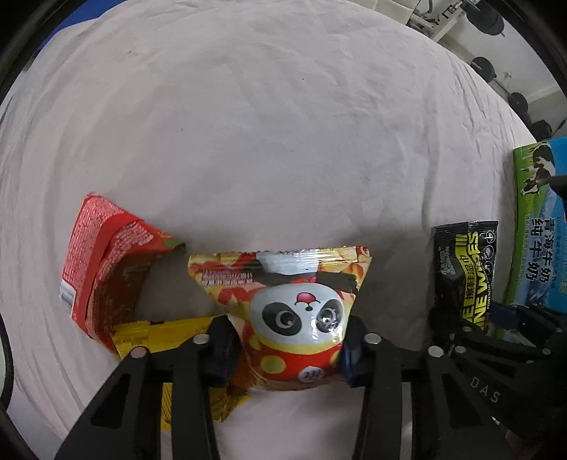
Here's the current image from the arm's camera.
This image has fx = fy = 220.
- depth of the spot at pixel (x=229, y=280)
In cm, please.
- Looks like 7.9 cm.
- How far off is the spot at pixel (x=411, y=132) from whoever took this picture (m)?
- About 0.112 m from the camera.
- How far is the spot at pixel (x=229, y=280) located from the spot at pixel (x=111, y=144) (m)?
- That's roughly 0.120 m.
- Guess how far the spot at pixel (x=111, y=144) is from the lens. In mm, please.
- It's roughly 96 mm from the lens.
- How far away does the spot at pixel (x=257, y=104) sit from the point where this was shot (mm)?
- 108 mm, roughly.
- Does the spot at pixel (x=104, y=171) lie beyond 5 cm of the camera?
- Yes.
